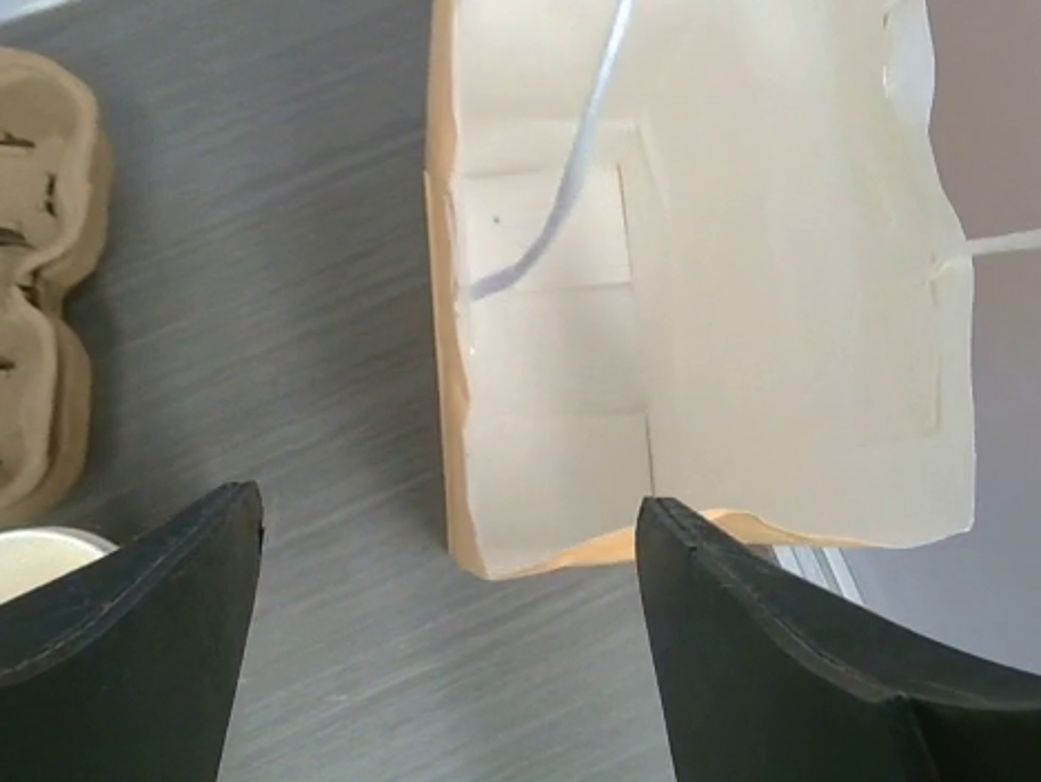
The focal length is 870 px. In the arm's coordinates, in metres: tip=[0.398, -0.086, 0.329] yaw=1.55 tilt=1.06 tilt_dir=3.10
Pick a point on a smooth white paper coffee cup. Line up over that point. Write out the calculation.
Smooth white paper coffee cup: at (5, 565)
Going straight down, the gripper lands at: (429, 552)
Error right in the image ~ -0.160 m
Error up in the image ~ -0.008 m
Image right, in the arm's axes = (cos(yaw), sin(yaw)) = (cos(1.55), sin(1.55)) = (0.021, 1.000)
Image up, in the arm's axes = (-sin(yaw), cos(yaw)) = (-1.000, 0.021)
Move = error right * image right + error up * image up = -0.160 * (0.021, 1.000) + (-0.008) * (-1.000, 0.021) = (0.005, -0.160) m
New position = tip + move = (0.398, -0.086) + (0.005, -0.160) = (0.403, -0.246) m
Length of the move = sqrt(0.005**2 + (-0.160)**2) = 0.160 m
Already lined up (within 0.02 m)? 0.160 >= 0.02, so no
